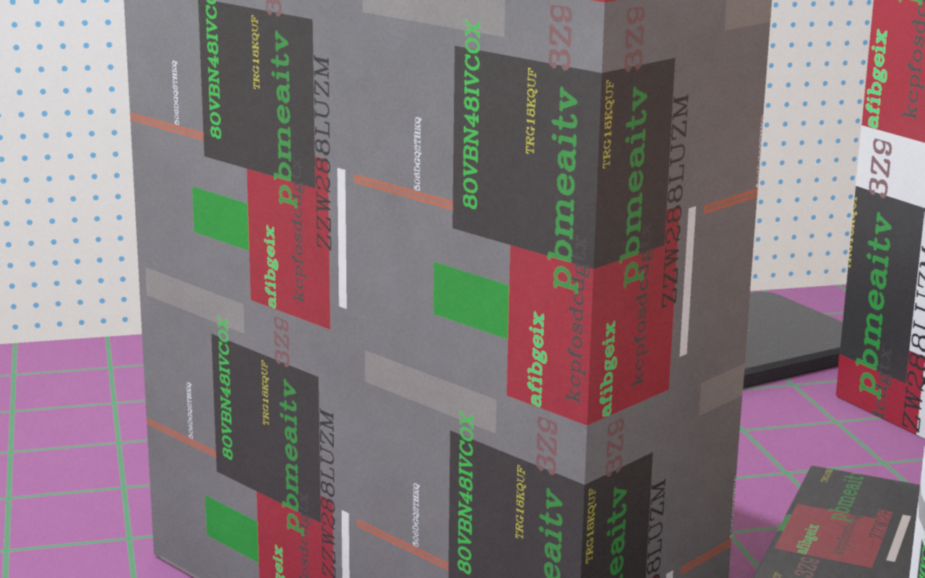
- measured depth of point column 617, row 519: 37.3 cm
- distance point column 482, row 293 to point column 181, row 514: 15.7 cm
- line length point column 256, row 106 to point column 617, row 519: 14.0 cm
- farther one between point column 181, row 514 and point column 256, row 106: point column 181, row 514
- depth at point column 686, row 28: 34.8 cm
